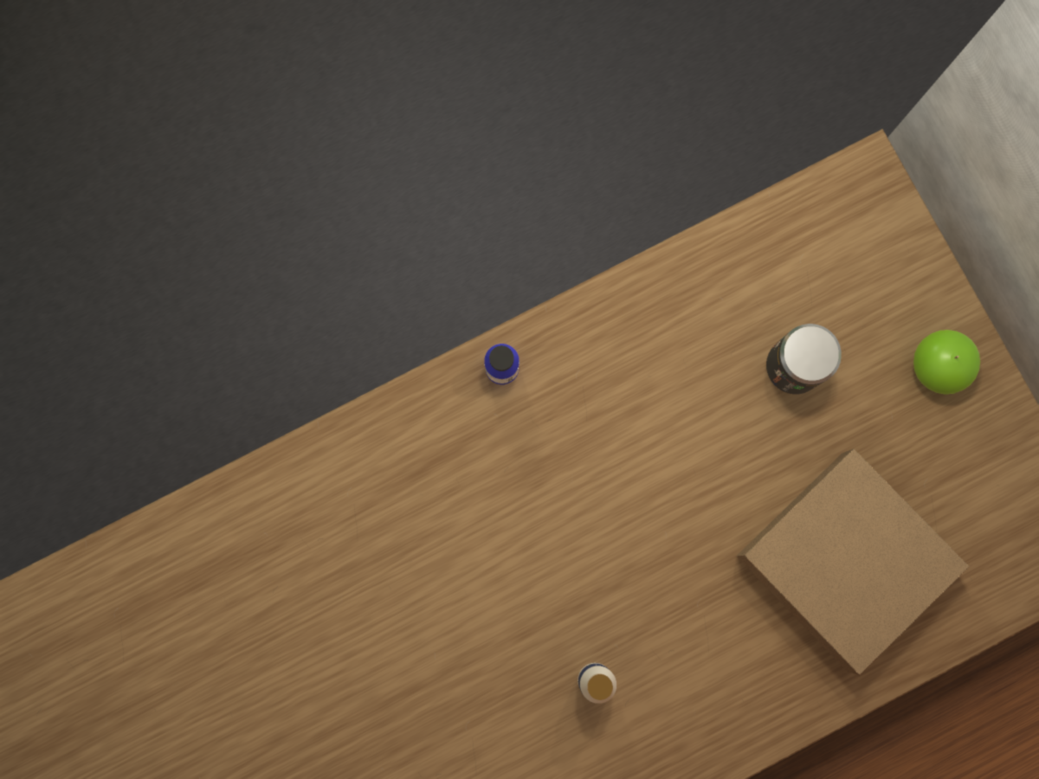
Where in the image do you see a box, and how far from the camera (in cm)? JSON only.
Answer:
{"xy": [852, 562], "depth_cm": 180.4}

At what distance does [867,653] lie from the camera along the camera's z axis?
1791 mm

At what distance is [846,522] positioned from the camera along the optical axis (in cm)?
181.0

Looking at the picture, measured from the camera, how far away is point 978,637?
6.106ft

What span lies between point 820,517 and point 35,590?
980 millimetres

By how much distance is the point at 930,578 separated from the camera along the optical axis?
1.802 m

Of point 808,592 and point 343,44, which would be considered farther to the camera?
point 343,44

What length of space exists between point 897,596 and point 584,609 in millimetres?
382

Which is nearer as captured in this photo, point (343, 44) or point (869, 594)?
point (869, 594)

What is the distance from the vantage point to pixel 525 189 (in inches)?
108.18

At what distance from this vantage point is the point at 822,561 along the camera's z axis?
180.4 centimetres

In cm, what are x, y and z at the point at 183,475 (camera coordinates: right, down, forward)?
(-60.5, 15.5, 268.1)

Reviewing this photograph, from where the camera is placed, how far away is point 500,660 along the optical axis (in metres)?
1.855

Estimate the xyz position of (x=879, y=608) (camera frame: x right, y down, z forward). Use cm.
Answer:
(43.5, 26.5, 179.7)

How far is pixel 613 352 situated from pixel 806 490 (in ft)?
0.978

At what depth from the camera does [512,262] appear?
2.731 meters

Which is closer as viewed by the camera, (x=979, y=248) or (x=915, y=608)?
(x=915, y=608)

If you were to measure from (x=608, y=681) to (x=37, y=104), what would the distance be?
1675 millimetres
